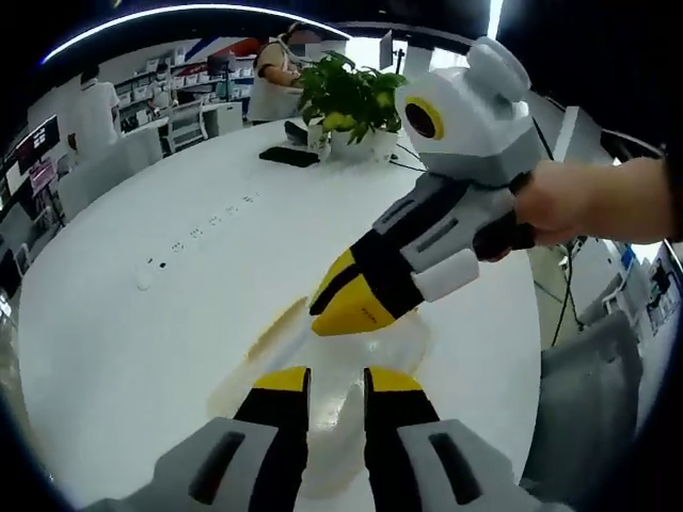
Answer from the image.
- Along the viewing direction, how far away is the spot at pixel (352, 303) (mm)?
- 113 millimetres.
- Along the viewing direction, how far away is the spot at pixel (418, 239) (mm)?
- 113 millimetres.
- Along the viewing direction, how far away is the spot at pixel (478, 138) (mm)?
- 75 millimetres.
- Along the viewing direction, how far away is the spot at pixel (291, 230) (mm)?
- 353 millimetres.
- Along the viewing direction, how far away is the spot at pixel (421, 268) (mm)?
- 99 millimetres.
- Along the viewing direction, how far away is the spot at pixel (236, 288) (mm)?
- 262 millimetres.
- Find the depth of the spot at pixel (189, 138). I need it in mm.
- 2137 millimetres.
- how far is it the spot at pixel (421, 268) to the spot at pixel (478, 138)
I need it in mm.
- 67 millimetres.
